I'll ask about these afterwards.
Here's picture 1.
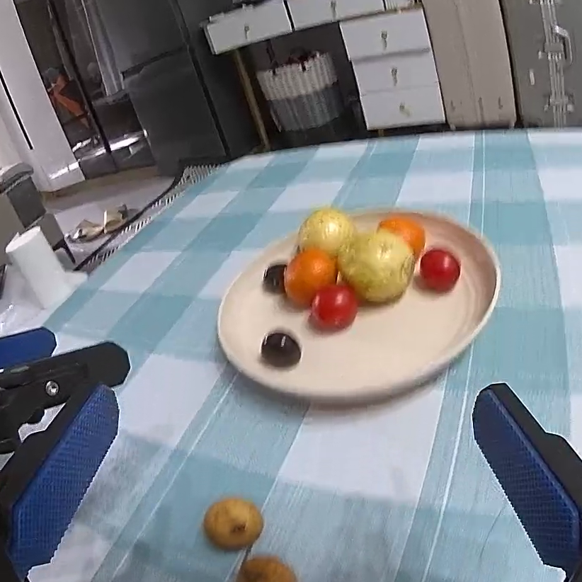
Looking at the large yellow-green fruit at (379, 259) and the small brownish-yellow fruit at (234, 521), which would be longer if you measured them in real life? the large yellow-green fruit
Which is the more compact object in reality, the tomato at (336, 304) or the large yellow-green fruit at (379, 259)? the tomato
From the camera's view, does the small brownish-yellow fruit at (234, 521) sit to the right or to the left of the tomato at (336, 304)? left
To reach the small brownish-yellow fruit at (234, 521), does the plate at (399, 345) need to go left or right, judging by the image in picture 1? left
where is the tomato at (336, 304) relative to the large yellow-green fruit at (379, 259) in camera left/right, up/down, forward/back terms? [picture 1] left 1.1 inches / down 1.1 inches / forward 0.1 inches
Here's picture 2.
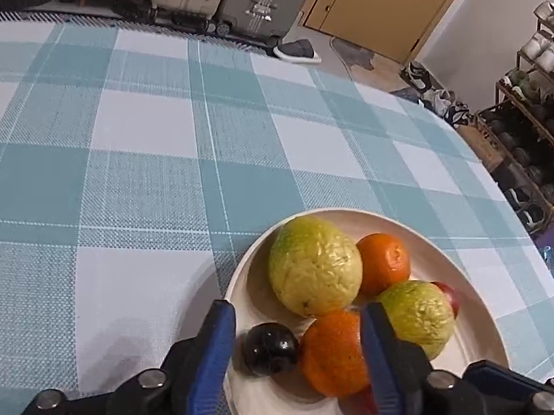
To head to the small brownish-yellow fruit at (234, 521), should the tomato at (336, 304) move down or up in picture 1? down
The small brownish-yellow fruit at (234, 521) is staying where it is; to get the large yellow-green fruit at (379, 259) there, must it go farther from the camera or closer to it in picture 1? closer
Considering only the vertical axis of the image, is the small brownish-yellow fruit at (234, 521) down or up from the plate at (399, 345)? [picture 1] down
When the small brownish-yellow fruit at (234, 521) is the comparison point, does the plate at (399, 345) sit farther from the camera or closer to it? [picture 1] farther
